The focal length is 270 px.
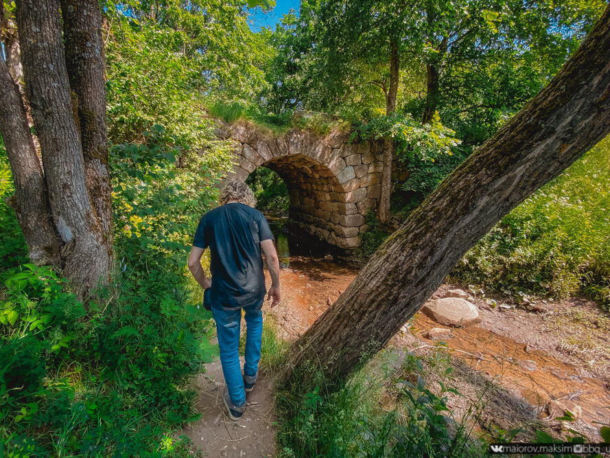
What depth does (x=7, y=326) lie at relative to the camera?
1.50 m

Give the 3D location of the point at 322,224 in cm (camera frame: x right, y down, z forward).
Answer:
(44, -10, 701)

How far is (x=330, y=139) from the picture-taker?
543 centimetres

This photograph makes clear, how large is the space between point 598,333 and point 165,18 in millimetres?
10326

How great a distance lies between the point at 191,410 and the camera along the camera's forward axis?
1643mm

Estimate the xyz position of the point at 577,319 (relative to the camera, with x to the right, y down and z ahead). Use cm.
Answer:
(324, 108, 338)

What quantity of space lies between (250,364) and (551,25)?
257 inches

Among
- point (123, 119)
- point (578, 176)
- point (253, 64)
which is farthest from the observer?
point (253, 64)

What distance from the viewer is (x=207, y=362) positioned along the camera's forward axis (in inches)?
68.3

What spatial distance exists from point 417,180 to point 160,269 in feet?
17.0

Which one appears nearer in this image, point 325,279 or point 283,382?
point 283,382

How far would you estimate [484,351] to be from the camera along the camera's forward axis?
2982 millimetres

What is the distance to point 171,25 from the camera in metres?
6.89

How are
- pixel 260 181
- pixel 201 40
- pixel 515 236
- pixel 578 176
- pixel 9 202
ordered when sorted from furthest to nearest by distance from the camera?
pixel 260 181, pixel 201 40, pixel 578 176, pixel 515 236, pixel 9 202

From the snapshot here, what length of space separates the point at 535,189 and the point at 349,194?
15.4 ft

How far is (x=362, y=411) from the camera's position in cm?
160

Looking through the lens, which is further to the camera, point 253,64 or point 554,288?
point 253,64

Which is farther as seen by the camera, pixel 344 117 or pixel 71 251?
pixel 344 117

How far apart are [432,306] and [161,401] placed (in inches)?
133

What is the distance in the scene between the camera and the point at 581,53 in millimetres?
1208

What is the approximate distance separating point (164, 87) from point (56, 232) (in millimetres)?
2398

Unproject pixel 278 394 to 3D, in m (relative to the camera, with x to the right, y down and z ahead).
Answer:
(-0.19, 1.12, 1.83)

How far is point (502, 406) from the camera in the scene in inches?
85.5
